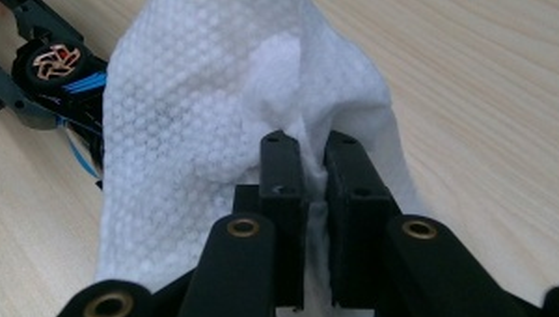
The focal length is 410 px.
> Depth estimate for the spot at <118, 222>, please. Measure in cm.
11.8 centimetres
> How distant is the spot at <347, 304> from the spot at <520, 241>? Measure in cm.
12.8 centimetres
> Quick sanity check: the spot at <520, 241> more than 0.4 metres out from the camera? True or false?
False
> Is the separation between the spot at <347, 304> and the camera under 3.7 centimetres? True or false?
False
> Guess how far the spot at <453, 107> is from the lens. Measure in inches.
8.1 inches
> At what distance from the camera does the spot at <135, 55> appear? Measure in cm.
11.8 centimetres
